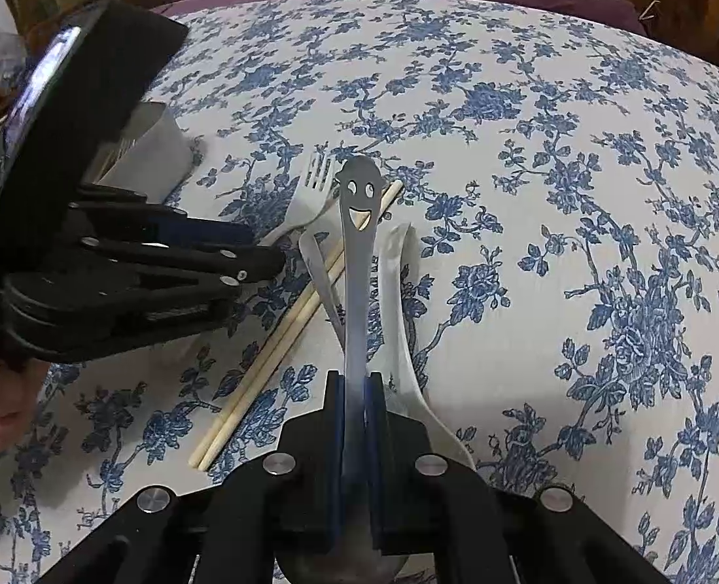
Query: Estimate how far from the lens the spot at (402, 134) is. [cm]
Result: 27.0 centimetres
Query: Please report the distance between the lens and the spot at (280, 443). [cm]
Result: 8.9 centimetres
Query: Estimate how far the spot at (280, 443) lies from the spot at (281, 317) in the physical scene. [cm]
Result: 11.9 centimetres
Query: From this vantage point, how far off is the spot at (426, 290)? [cm]
Result: 20.0 centimetres
Query: What is the true 3D distance from the spot at (137, 189) to the spot at (402, 134)? [cm]
Result: 19.1 centimetres
Query: What's the distance to the spot at (137, 189) from the camera position? [cm]
Result: 24.4 centimetres
